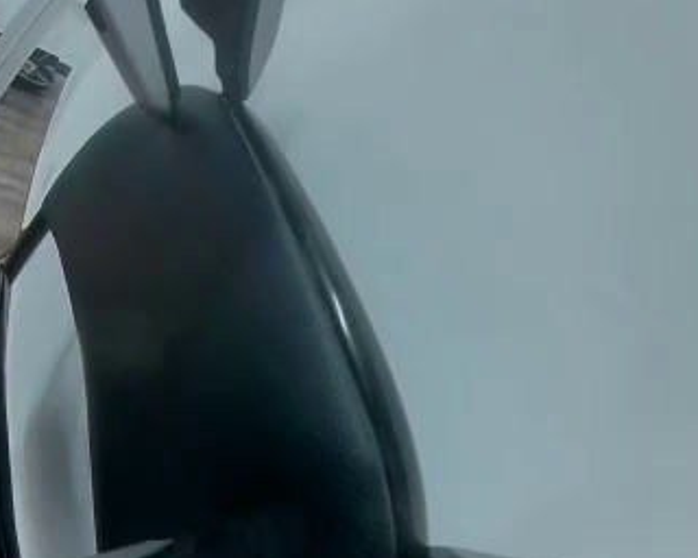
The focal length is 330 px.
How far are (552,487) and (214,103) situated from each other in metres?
0.219

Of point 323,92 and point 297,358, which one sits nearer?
point 297,358

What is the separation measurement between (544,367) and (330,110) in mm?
188

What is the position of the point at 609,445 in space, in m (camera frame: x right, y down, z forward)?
(0.093, 0.050, 0.090)

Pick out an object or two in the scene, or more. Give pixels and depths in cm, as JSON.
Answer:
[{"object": "backrest", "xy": [217, 325], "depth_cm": 11.5}]

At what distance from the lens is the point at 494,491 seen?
10.0 cm

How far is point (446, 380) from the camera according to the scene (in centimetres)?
12.5

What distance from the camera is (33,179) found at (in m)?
0.958

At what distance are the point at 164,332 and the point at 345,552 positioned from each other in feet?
0.354

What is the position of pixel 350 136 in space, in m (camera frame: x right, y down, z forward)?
(0.002, -0.083, 0.194)

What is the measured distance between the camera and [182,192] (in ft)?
0.450

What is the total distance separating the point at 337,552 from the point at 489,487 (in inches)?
2.47

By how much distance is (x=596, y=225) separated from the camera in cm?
12.0

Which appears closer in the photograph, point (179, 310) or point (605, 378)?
point (605, 378)

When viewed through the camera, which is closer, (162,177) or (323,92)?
(162,177)

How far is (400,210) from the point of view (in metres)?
0.162

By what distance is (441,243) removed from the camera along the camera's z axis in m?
0.147

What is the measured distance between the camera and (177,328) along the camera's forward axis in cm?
12.0
